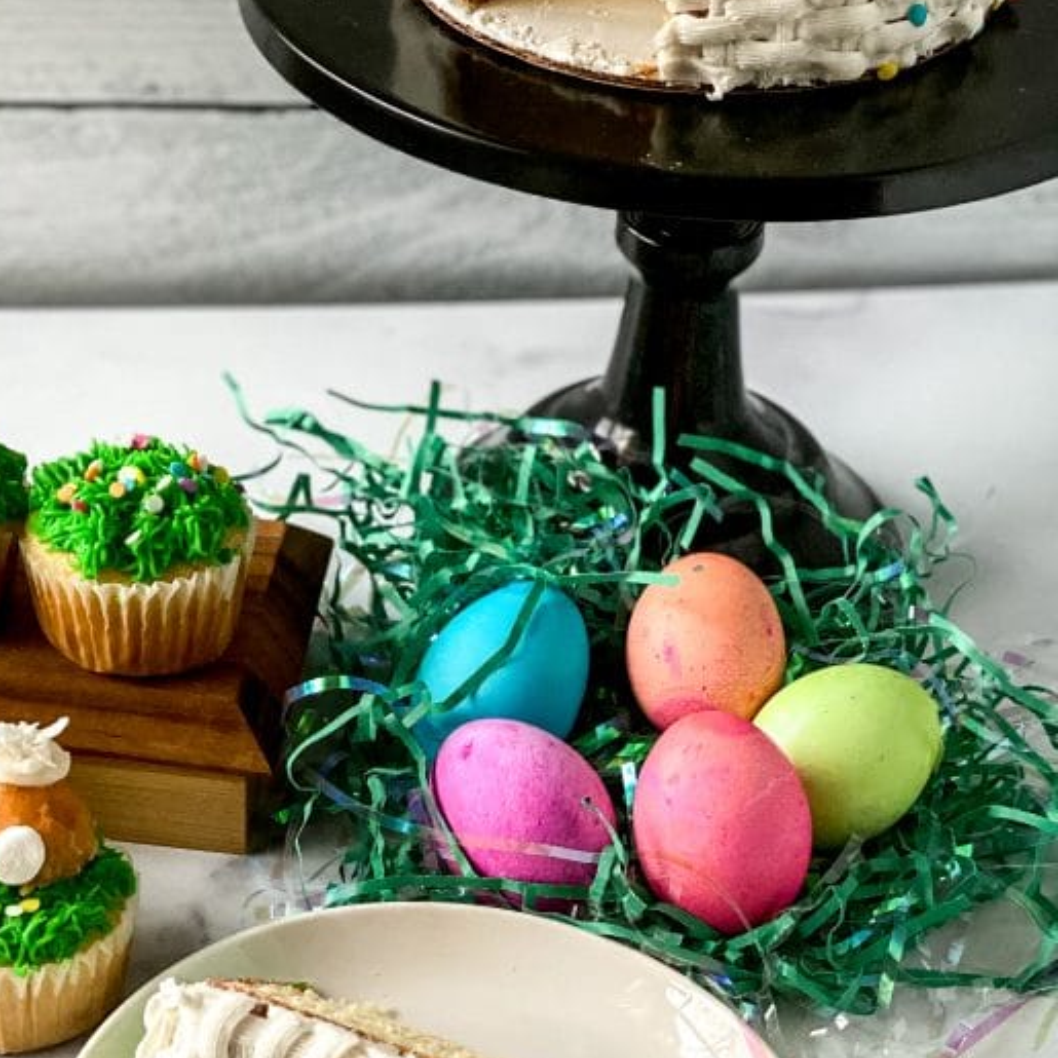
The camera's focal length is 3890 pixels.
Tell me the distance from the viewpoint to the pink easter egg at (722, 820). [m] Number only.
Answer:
1.008
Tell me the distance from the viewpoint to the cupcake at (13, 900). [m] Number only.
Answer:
0.990
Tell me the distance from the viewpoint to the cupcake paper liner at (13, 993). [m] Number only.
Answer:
0.993
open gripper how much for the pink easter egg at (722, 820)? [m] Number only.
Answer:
0.045
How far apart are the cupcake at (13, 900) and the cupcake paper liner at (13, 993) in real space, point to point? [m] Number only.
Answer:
0.024
